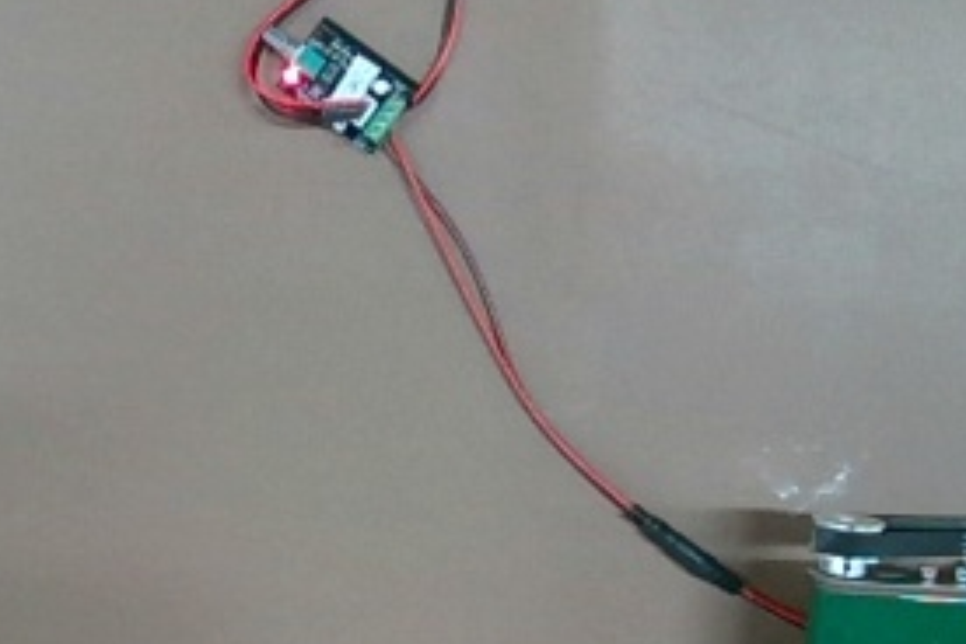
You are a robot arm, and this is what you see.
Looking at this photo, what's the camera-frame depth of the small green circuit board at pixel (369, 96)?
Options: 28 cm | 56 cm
56 cm
